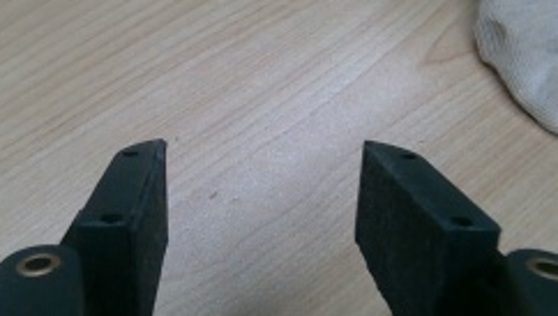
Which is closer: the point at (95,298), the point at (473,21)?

point at (95,298)

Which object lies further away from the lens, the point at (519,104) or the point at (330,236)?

point at (519,104)

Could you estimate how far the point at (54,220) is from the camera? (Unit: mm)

145

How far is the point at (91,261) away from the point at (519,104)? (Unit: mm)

149

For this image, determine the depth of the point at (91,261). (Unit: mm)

71

